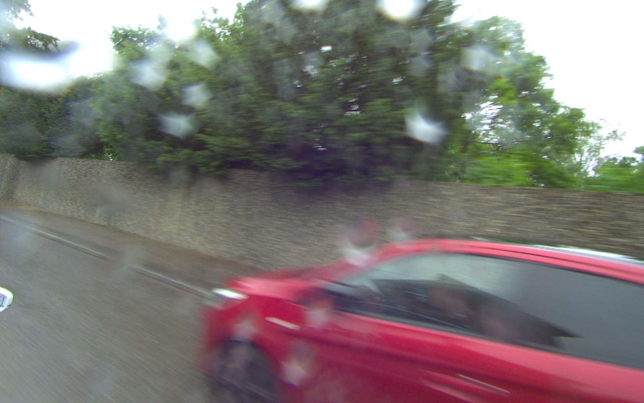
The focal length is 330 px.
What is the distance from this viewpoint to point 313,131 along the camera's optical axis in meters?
5.68

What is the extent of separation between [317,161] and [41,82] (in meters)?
14.3

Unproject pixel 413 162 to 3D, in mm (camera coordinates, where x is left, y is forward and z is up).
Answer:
(-1738, 6388, 903)

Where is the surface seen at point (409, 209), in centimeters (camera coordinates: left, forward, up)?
(-155, 595, 2)

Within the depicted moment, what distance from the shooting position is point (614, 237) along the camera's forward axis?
14.6 feet

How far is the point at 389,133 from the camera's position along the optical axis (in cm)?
510

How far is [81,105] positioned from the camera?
14234 millimetres

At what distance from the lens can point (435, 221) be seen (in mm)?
5686

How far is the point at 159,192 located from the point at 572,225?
9910 millimetres

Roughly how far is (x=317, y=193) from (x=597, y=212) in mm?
4650

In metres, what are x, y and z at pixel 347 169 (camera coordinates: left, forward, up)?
(-0.45, 6.24, 0.74)

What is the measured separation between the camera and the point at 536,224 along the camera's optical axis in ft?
16.3

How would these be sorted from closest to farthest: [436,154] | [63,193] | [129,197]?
[436,154], [129,197], [63,193]

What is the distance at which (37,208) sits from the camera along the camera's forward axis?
46.9 ft

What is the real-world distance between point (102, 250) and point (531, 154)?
13.1 m

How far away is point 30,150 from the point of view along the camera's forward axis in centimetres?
1406

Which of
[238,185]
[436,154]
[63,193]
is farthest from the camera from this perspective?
[63,193]

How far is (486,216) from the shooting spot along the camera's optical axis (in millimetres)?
5311

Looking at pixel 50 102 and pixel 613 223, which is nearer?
pixel 613 223

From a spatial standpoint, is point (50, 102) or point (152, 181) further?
point (50, 102)

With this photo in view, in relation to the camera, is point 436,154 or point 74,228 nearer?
point 436,154

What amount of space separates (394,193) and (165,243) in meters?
6.73

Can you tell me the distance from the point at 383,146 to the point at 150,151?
602 cm
